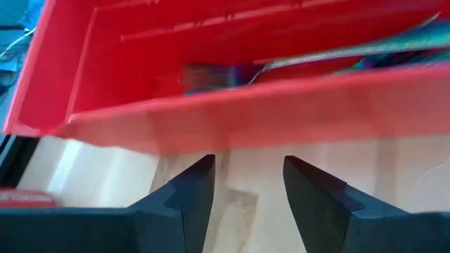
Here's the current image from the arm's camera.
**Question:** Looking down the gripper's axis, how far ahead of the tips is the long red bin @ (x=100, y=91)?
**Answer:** The fingertips would draw level with the long red bin @ (x=100, y=91) after a forward move of 5.7 centimetres.

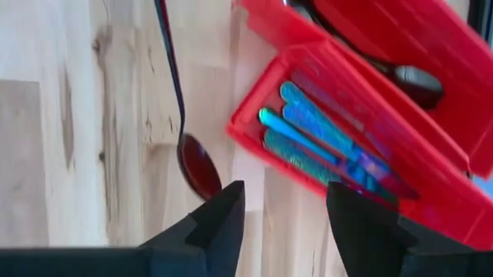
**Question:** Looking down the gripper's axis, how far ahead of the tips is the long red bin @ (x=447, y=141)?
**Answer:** The fingertips would draw level with the long red bin @ (x=447, y=141) after a forward move of 14.3 centimetres.

